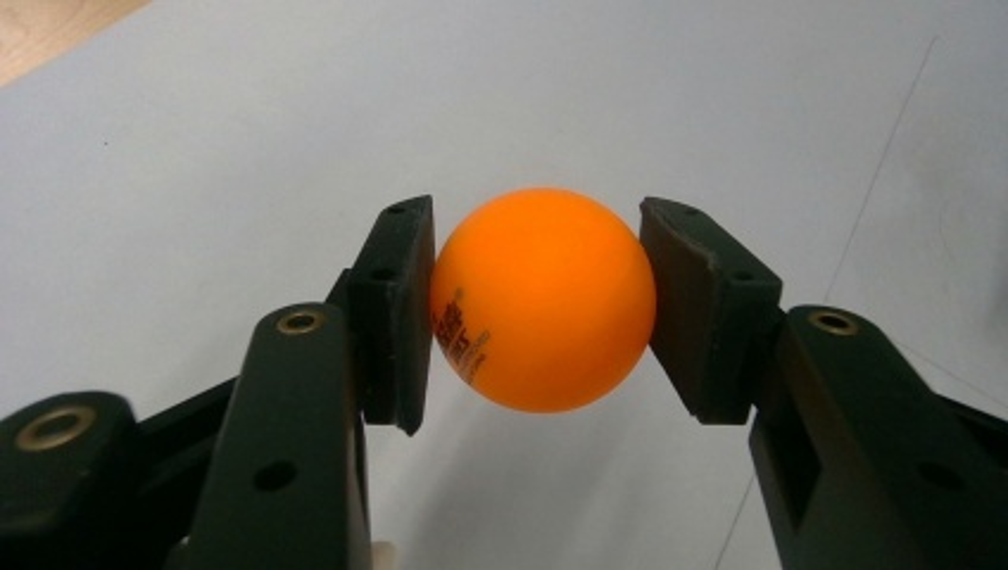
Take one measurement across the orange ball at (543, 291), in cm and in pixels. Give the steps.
Actual size: about 3.8 cm
Edges: (543, 188), (543, 412)
Size in the image = 412 - 188 = 224 px
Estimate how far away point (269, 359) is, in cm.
6.8
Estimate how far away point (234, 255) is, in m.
0.17
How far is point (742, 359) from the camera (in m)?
0.08
